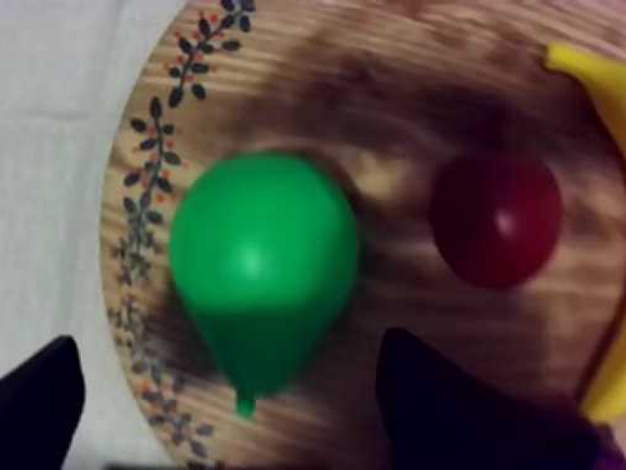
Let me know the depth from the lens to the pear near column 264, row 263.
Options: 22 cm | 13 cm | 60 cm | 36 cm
13 cm

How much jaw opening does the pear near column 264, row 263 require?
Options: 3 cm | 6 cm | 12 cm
6 cm

